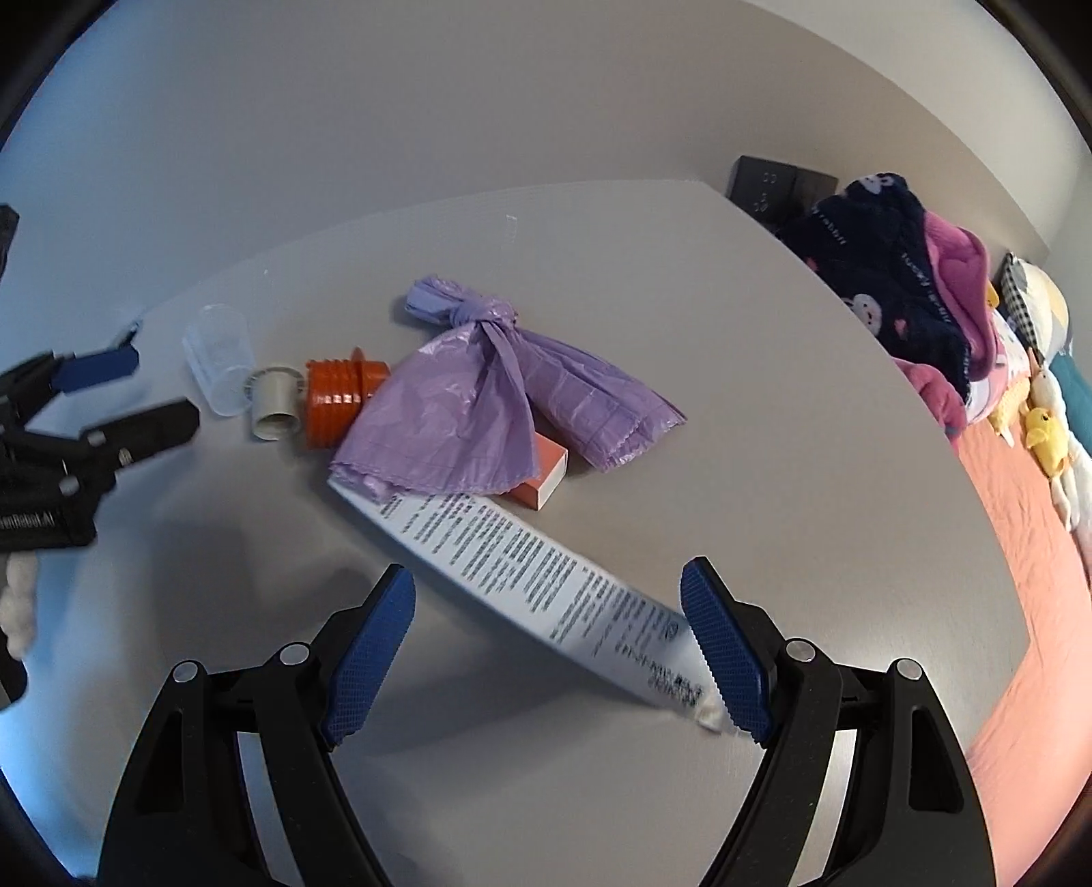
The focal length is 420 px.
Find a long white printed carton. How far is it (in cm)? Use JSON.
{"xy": [534, 566], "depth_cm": 12.0}
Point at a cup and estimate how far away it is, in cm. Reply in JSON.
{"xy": [218, 357], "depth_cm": 16.2}
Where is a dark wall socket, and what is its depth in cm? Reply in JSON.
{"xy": [777, 184], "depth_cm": 35.0}
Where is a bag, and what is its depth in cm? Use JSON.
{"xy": [491, 402], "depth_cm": 15.0}
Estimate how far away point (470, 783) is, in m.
0.11
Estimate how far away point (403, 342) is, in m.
0.21
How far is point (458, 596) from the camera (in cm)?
14.1
